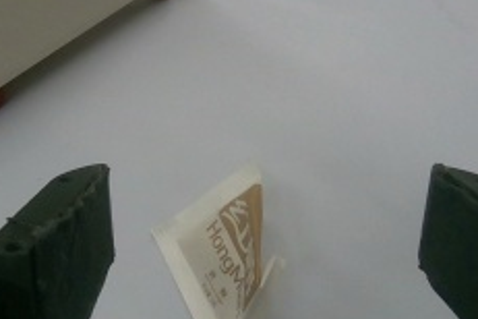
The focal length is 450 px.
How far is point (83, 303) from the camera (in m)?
0.08
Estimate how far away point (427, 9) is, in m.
0.26
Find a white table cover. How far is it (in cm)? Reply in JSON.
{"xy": [450, 67], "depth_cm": 22.6}
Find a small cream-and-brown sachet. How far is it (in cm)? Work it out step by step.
Pixel: (226, 270)
Edge pixels: (186, 307), (276, 264)
Apparent span = √((276 - 186)² + (307 - 264)²) = 100 px
Physical span ≈ 3.6 cm
Depth = focal length · physical span / apparent span = 450 · 3.6 / 100 = 16.2 cm
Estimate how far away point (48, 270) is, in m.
0.07
